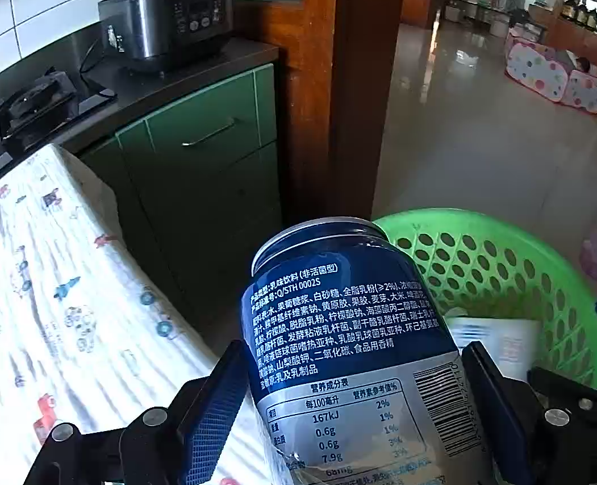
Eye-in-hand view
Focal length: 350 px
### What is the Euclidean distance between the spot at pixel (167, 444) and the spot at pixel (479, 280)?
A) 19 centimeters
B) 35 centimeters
B)

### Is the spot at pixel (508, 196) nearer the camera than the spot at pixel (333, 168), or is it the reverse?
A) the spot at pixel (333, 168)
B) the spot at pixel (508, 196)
A)

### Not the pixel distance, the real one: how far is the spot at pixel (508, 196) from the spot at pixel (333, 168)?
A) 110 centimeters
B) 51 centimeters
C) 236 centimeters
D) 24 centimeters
A)

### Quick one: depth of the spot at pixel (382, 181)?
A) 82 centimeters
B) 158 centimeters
B)

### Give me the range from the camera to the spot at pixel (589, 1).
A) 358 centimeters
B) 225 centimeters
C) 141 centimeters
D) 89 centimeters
B)

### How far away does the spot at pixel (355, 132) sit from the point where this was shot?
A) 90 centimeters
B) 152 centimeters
A)

